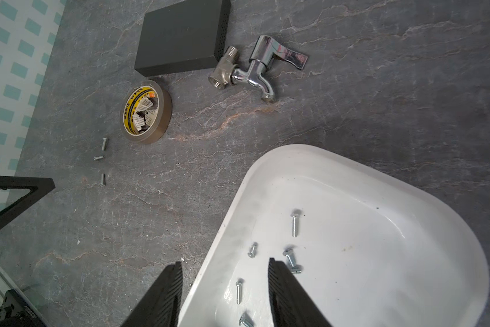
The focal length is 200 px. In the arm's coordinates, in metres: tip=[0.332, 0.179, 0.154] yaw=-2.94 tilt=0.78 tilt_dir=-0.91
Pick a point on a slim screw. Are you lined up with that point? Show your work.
Slim screw: pixel (239, 283)
Where the gripper would land if lowered straight down: (275, 243)
Error right in the image ≈ -0.043 m
Error up in the image ≈ -0.044 m
Image right, in the arm's axes = (cos(yaw), sin(yaw)) = (cos(-2.94), sin(-2.94)) = (-0.980, -0.200)
Image up, in the arm's axes = (-sin(yaw), cos(yaw)) = (0.200, -0.980)
Move = error right · image right + error up · image up = -0.043 · (-0.980, -0.200) + (-0.044) · (0.200, -0.980) = (0.033, 0.052) m
Target = tip + move = (0.332, 0.179) + (0.033, 0.052) = (0.365, 0.231) m
Length of the move = √(0.033² + 0.052²) = 0.062 m
Lined up (within 0.02 m)? 0.062 ≥ 0.02, so no
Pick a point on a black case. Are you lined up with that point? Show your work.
Black case: pixel (181, 44)
Where the gripper would land if lowered straight down: (275, 243)
Error right in the image ≈ -0.127 m
Error up in the image ≈ 0.270 m
Image right, in the arm's axes = (cos(yaw), sin(yaw)) = (cos(-2.94), sin(-2.94)) = (-0.980, -0.200)
Image up, in the arm's axes = (-sin(yaw), cos(yaw)) = (0.200, -0.980)
Move = error right · image right + error up · image up = -0.127 · (-0.980, -0.200) + 0.270 · (0.200, -0.980) = (0.178, -0.239) m
Target = tip + move = (0.332, 0.179) + (0.178, -0.239) = (0.510, -0.060) m
Length of the move = √(0.178² + (-0.239)²) = 0.298 m
Lined up (within 0.02 m)? 0.298 ≥ 0.02, so no
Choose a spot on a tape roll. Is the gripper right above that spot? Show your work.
Tape roll: pixel (151, 91)
Where the gripper would land if lowered straight down: (275, 243)
Error right in the image ≈ -0.196 m
Error up in the image ≈ 0.219 m
Image right, in the arm's axes = (cos(yaw), sin(yaw)) = (cos(-2.94), sin(-2.94)) = (-0.980, -0.200)
Image up, in the arm's axes = (-sin(yaw), cos(yaw)) = (0.200, -0.980)
Move = error right · image right + error up · image up = -0.196 · (-0.980, -0.200) + 0.219 · (0.200, -0.980) = (0.236, -0.175) m
Target = tip + move = (0.332, 0.179) + (0.236, -0.175) = (0.568, 0.004) m
Length of the move = √(0.236² + (-0.175)²) = 0.294 m
Lined up (within 0.02 m)? 0.294 ≥ 0.02, so no
